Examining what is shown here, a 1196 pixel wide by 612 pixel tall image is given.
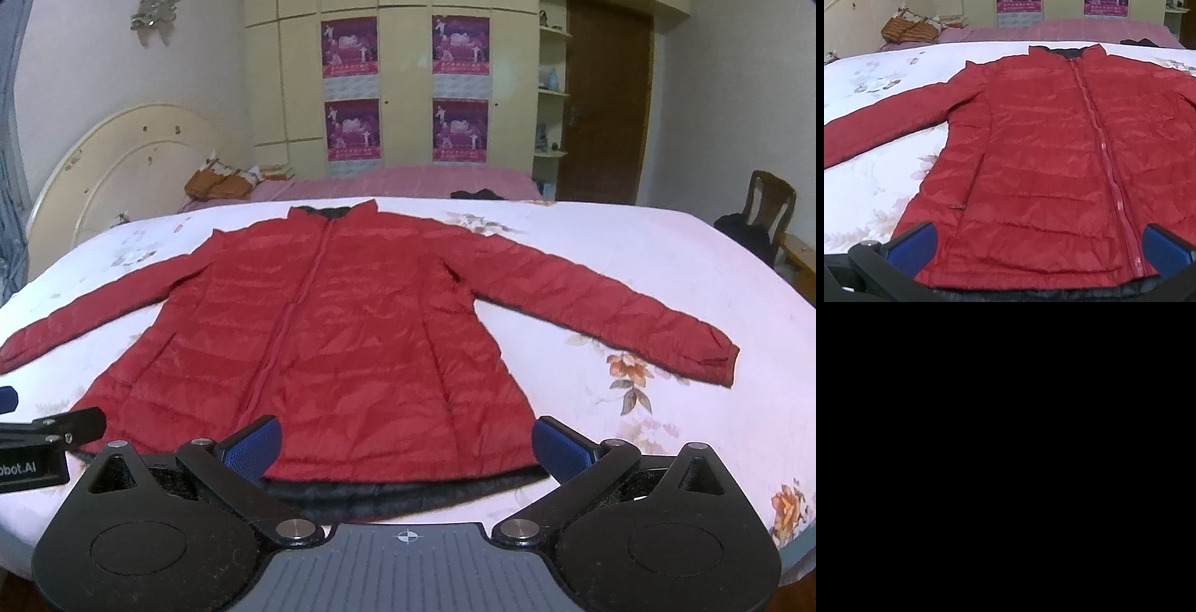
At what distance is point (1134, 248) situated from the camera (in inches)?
10.08

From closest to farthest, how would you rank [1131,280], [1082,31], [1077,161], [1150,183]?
[1131,280]
[1150,183]
[1077,161]
[1082,31]

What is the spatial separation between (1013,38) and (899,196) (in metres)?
1.662

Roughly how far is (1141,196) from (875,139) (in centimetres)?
39.2

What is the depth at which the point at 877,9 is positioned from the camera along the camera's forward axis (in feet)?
5.617

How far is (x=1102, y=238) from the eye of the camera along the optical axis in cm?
27.9

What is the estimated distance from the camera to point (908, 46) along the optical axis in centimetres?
180.5

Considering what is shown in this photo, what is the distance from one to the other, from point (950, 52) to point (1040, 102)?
39.9 centimetres

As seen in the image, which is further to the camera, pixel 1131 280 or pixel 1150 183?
pixel 1150 183

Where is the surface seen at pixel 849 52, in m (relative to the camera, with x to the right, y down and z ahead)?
(-0.887, -0.533, 1.503)

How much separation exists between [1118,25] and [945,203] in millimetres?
1989

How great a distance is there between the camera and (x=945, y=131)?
0.487 metres

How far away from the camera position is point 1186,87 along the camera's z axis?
0.543m

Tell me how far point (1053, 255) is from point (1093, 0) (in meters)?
2.617

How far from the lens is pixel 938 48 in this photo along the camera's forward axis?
0.849 m

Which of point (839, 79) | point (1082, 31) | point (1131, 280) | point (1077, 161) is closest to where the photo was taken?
point (1131, 280)

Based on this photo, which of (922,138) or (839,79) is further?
(839,79)

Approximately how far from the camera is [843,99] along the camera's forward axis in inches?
24.97

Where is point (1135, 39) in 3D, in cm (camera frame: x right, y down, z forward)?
(73.0, -66.4, 166.7)

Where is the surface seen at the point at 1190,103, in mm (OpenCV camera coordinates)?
(326, -87, 499)

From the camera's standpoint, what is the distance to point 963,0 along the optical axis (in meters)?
2.555

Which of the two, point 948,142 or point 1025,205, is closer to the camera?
point 1025,205

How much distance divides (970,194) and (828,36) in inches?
56.05
